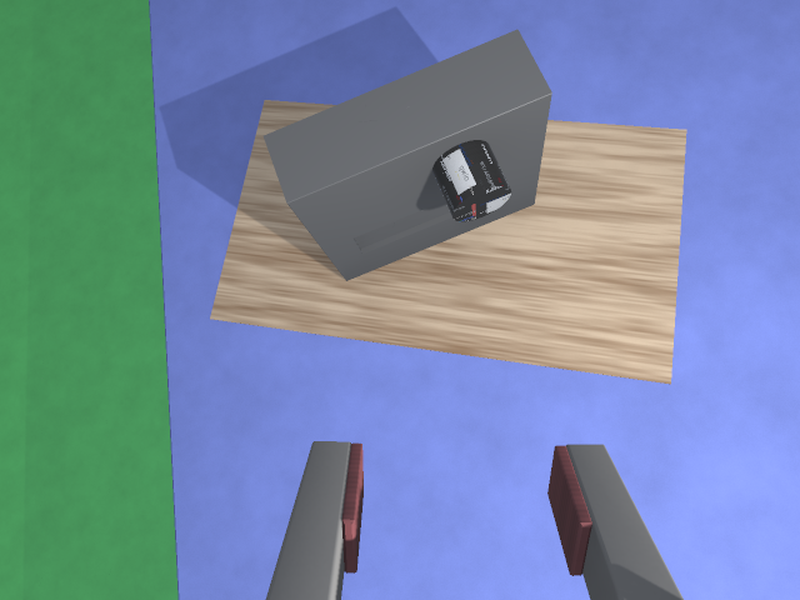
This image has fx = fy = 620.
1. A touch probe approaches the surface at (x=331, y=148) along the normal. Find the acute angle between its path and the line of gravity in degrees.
0 degrees.
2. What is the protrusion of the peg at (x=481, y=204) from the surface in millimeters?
35 mm.
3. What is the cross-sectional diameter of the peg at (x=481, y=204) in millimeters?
41 mm.
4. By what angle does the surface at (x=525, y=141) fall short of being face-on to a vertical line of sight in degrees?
90 degrees.
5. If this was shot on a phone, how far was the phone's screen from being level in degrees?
18 degrees.
